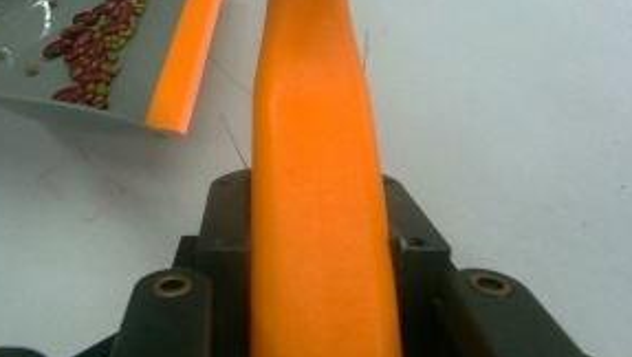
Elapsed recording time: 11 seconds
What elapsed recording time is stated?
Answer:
The stated elapsed recording time is 11 seconds.
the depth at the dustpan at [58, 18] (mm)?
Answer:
266
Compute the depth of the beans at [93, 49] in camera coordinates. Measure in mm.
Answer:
242
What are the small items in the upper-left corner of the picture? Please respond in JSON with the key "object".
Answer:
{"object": "beans"}
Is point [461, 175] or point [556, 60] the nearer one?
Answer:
point [461, 175]
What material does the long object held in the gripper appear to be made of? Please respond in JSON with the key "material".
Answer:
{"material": "plastic"}
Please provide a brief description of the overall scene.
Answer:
A dark gripper holds a long, smooth orange object that extends upward through the middle of the view. To the upper left, a grey pan-like surface with an orange edge carries red and green beans. Everything is set against a pale, whitish surface with a few faint marks.
